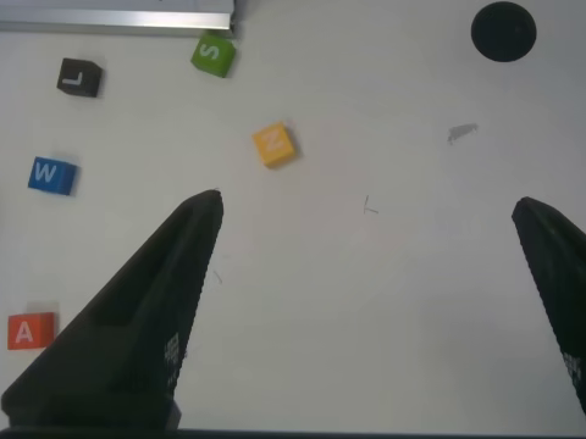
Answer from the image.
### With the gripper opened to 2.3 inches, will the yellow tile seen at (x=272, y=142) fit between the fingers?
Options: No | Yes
Yes

